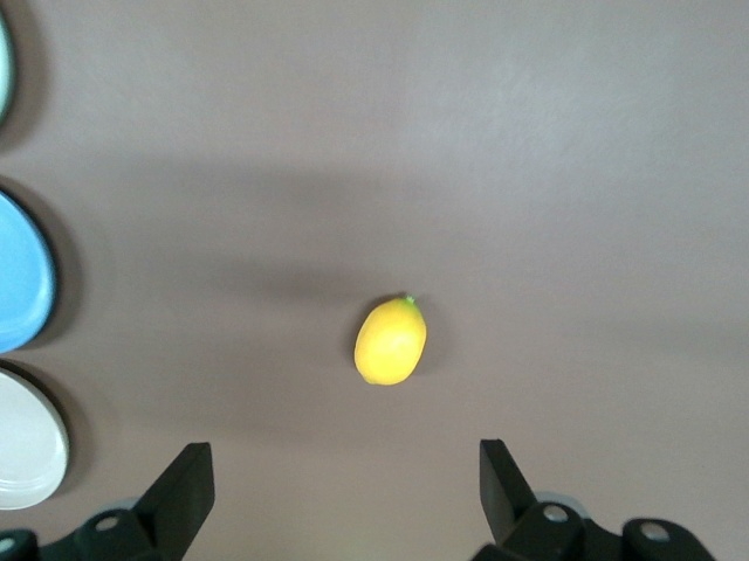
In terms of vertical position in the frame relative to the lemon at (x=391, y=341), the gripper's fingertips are further down.
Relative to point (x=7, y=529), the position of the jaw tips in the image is higher.
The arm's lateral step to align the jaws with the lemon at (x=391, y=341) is 25 millimeters right.
